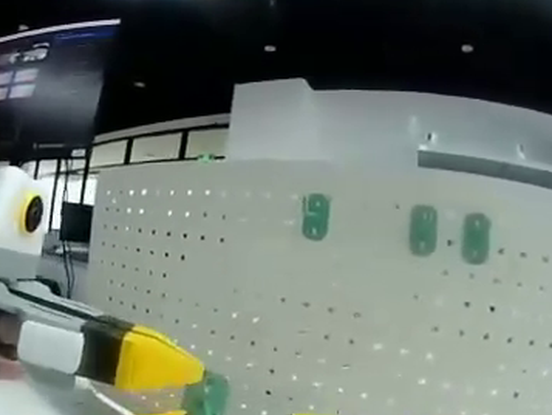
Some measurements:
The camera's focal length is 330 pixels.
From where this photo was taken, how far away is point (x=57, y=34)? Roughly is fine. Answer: 59 cm
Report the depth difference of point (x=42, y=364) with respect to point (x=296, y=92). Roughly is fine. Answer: -292 cm
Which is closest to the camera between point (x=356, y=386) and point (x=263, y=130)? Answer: point (x=356, y=386)
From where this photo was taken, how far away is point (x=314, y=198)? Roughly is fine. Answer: 32 cm
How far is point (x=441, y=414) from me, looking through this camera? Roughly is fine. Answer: 24 cm
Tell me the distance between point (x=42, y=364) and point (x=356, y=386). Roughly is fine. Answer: 27 cm
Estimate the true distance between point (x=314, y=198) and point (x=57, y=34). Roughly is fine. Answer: 75 cm
